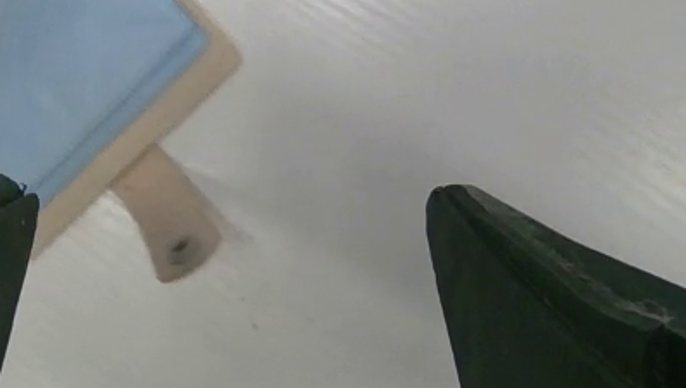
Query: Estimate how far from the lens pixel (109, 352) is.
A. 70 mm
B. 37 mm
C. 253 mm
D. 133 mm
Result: C.
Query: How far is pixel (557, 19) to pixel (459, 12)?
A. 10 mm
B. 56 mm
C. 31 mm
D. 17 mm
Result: C.
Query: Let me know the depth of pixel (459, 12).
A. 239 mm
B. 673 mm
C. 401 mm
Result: A.
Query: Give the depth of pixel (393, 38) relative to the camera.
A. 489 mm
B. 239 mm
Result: B.
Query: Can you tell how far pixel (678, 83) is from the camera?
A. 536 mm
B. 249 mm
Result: B.
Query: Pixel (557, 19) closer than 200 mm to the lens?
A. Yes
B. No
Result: B.
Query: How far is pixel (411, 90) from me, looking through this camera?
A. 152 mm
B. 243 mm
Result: B.
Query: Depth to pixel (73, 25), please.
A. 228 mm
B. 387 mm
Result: A.
